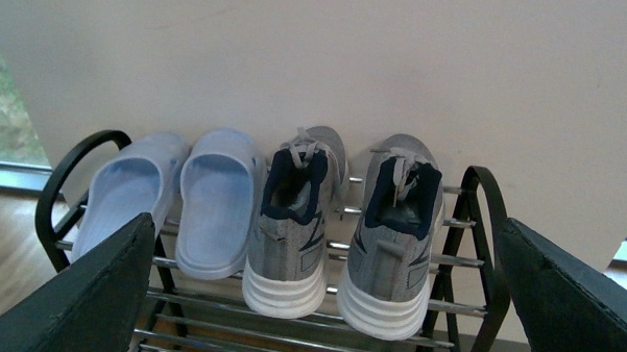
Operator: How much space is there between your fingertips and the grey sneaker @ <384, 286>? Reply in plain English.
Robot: The Euclidean distance from the gripper fingertips to the grey sneaker @ <384, 286> is 28.9 cm.
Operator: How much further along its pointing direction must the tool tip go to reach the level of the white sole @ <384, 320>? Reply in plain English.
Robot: Along where the gripper points, the separation between its tips and the white sole @ <384, 320> is 15.9 cm.
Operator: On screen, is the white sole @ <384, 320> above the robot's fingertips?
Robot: No.
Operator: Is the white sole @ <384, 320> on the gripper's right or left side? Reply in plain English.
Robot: To line up with the white sole @ <384, 320>, the gripper must shift right.
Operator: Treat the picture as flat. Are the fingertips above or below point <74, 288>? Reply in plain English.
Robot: In the picture, the fingertips are above point <74, 288>.
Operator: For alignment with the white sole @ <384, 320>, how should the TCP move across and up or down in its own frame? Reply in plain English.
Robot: The sideways and vertical offset from the gripper's axis to the white sole @ <384, 320> is 7.2 cm to the right and 25.6 cm down.
